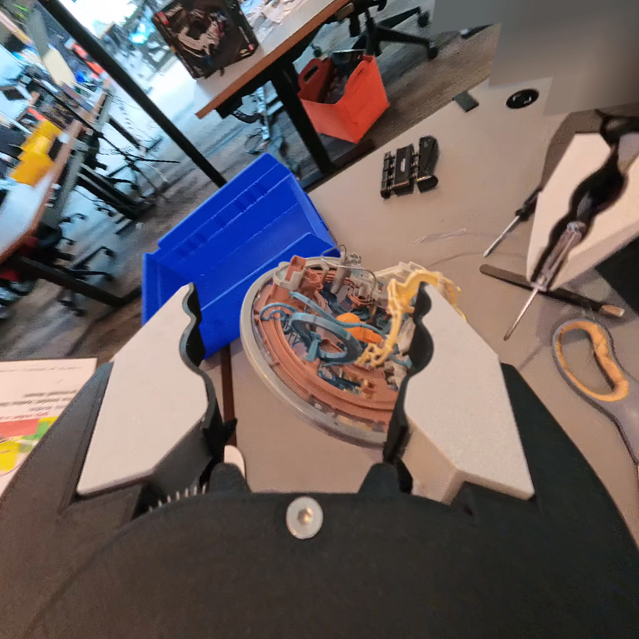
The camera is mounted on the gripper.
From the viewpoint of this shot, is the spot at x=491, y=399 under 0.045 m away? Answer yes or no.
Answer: No.
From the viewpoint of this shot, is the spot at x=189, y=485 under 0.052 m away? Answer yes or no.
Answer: No.
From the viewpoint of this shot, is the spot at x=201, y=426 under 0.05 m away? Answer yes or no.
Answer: No.
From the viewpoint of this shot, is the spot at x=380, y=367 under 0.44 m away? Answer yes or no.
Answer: Yes.
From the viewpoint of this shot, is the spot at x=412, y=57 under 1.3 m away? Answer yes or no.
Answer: No.
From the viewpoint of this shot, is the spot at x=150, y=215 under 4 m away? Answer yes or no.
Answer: Yes.
